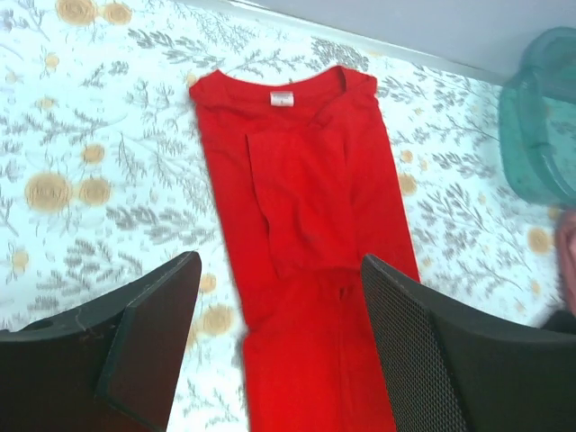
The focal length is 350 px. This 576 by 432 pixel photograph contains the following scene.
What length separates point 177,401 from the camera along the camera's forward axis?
0.334m

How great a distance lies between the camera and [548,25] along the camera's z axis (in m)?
0.458

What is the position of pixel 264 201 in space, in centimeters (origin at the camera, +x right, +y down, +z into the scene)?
(-1.8, -2.0, 37.9)

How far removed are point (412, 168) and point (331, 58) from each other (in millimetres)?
176

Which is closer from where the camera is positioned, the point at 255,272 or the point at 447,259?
the point at 255,272

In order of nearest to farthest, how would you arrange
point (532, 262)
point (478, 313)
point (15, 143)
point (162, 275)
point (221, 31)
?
1. point (478, 313)
2. point (162, 275)
3. point (15, 143)
4. point (221, 31)
5. point (532, 262)

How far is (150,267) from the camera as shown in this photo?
13.72 inches

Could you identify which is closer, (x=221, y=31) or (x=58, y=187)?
(x=58, y=187)

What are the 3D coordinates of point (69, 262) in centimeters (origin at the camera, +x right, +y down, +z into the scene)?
(-19.9, 4.1, 33.0)

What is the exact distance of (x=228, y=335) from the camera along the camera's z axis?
0.357 meters

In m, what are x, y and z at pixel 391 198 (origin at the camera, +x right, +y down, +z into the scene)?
(0.135, -0.026, 0.433)

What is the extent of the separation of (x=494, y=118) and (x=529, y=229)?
0.169m

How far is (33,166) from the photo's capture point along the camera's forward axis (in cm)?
33.6

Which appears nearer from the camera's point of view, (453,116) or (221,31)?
(221,31)

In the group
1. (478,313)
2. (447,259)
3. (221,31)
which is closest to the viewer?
(478,313)

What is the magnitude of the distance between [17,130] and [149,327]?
34.6 cm

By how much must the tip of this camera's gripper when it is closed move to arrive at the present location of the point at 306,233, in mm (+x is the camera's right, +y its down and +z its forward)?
(28, -3, 227)

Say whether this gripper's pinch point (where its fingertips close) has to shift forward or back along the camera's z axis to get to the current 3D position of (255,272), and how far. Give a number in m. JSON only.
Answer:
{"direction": "forward", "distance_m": 0.218}

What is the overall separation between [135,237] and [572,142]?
25.58 inches

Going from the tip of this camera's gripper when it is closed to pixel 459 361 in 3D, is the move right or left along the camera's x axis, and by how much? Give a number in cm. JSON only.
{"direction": "right", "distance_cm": 3.5}

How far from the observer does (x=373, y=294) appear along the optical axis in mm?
127

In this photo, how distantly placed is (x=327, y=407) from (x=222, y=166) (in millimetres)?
276

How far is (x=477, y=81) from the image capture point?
0.517m

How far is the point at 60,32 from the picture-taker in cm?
36.5

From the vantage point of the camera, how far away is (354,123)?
16.90 inches

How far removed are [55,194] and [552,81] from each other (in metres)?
0.687

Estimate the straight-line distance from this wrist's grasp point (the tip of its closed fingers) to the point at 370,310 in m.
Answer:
0.042
